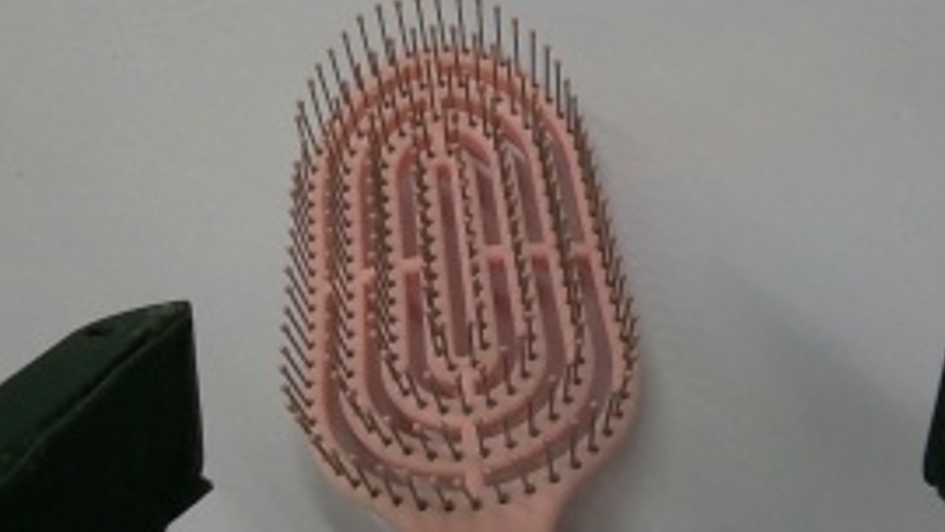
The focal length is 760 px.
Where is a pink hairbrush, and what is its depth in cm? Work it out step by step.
Position in the image: (456, 330)
Edges: (288, 341), (635, 341)
Size in the image = 635 - 288 = 347 px
Actual size ≈ 7.7 cm
Distance = focal length · actual size / size in the image = 760 · 7.7 / 347 = 16.9 cm
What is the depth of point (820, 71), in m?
0.203
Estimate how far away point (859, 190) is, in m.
0.181
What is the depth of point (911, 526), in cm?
14.0
